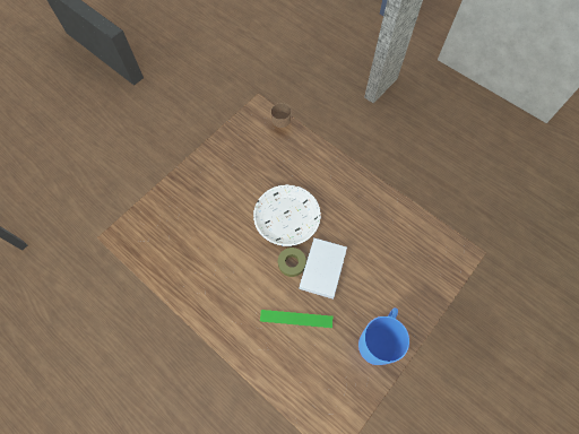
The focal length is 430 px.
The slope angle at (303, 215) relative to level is 2 degrees.
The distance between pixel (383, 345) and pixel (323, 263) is 9 inches.
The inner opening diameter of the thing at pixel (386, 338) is 3 inches.
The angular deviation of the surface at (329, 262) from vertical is 90 degrees.
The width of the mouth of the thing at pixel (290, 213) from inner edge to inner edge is 6 inches.
